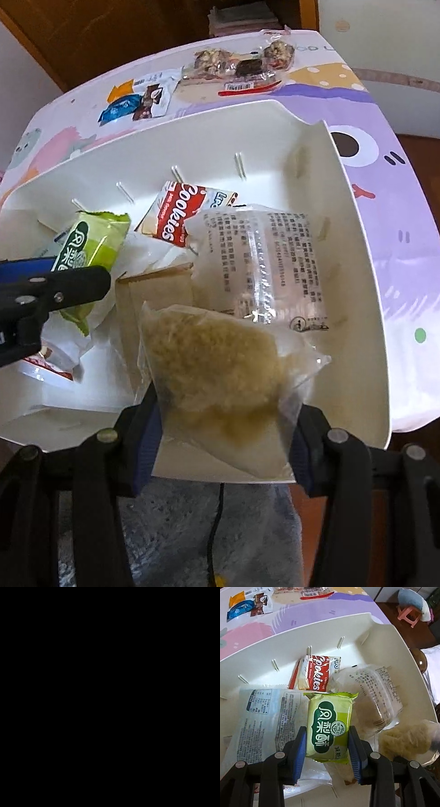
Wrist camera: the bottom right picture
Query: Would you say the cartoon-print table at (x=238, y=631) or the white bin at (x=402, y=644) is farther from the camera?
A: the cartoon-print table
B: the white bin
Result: A: the cartoon-print table
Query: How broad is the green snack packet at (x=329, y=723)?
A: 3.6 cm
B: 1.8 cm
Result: A: 3.6 cm
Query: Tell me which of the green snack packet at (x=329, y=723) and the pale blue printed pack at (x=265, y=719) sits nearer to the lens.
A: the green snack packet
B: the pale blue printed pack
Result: A: the green snack packet
